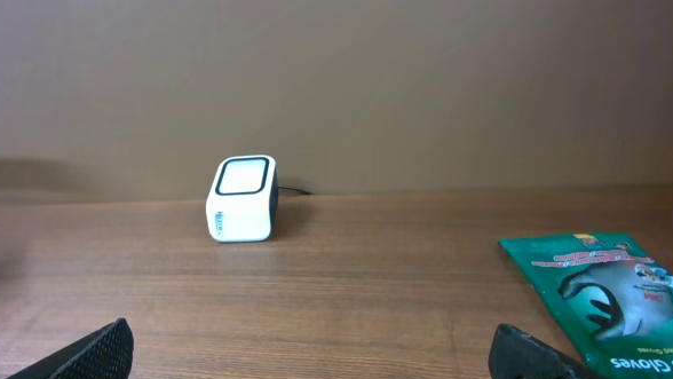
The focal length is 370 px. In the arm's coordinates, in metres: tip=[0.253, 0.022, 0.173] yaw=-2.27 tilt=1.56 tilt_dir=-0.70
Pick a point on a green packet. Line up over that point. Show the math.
Green packet: pixel (608, 291)
Where the gripper would land: below the image
Error right in the image ~ 0.262 m
Error up in the image ~ 0.204 m
Image right, in the arm's axes = (cos(yaw), sin(yaw)) = (cos(-2.27), sin(-2.27)) = (-0.644, -0.765)
Image up, in the arm's axes = (-sin(yaw), cos(yaw)) = (0.765, -0.644)
Move = error right * image right + error up * image up = 0.262 * (-0.644, -0.765) + 0.204 * (0.765, -0.644) = (-0.013, -0.332) m
Goal = tip + move = (0.253, 0.022) + (-0.013, -0.332) = (0.240, -0.310) m
Length of the move = sqrt((-0.013)**2 + (-0.332)**2) = 0.332 m
Already lined up (within 0.02 m)? 0.332 >= 0.02, so no
